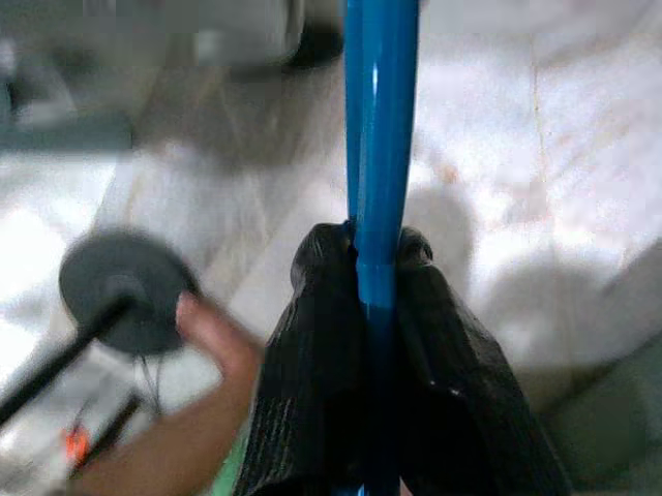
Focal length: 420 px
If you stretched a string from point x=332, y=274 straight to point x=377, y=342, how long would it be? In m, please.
0.014 m

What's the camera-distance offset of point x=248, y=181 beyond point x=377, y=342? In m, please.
0.640 m

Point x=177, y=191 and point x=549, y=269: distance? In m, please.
0.657 m

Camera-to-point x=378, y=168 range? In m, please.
0.066 m

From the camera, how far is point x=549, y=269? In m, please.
0.717 m

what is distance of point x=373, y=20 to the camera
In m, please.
0.061 m

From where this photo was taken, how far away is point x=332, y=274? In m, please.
0.075 m

